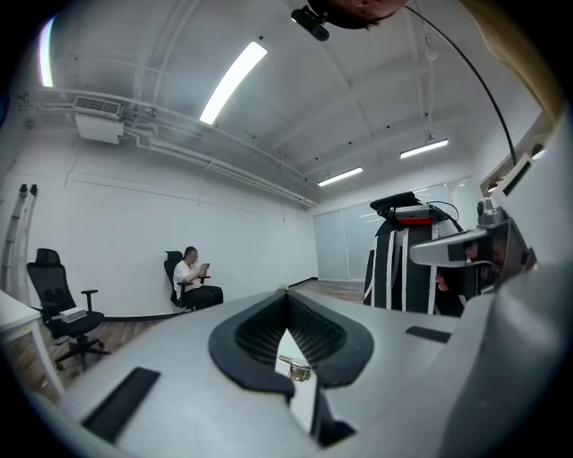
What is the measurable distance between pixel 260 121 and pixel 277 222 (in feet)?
8.461

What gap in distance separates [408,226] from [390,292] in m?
0.157

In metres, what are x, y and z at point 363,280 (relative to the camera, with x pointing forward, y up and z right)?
(3.641, -1.647, 2.401)

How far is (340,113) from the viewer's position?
2237mm

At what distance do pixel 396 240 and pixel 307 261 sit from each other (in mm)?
4627

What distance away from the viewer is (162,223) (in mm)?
1783

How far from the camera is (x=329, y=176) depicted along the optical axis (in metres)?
4.434

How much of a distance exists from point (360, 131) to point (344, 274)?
13.636 ft

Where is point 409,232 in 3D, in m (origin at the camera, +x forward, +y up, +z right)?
(0.239, -0.012, 0.280)

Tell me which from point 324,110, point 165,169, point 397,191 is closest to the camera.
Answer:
point 165,169

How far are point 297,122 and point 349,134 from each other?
55.13 inches

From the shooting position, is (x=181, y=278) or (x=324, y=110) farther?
(x=324, y=110)

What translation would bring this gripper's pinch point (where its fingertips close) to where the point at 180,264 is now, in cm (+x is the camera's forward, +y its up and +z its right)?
(154.9, -49.9, -153.5)

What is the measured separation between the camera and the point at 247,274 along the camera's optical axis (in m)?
2.888

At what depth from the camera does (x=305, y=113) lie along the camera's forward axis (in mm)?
2260

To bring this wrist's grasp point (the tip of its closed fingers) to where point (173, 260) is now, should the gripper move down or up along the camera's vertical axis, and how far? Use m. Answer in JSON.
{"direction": "down", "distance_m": 0.476}

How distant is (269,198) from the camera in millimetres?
3826

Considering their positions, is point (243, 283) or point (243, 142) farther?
point (243, 283)

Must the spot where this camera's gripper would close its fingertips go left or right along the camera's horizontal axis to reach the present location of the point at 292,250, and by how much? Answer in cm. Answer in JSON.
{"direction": "right", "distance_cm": 23.3}

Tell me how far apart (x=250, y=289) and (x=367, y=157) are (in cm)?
491.6

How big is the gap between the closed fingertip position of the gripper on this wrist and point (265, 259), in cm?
335.5

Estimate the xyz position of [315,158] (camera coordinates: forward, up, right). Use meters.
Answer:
(3.737, 2.042, 0.926)

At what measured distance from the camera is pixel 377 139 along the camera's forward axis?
268.8cm

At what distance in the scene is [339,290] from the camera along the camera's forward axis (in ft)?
10.695

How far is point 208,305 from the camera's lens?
5.141 ft

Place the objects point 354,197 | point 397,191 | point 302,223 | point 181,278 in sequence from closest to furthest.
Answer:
point 181,278, point 397,191, point 354,197, point 302,223

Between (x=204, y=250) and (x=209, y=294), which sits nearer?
(x=209, y=294)
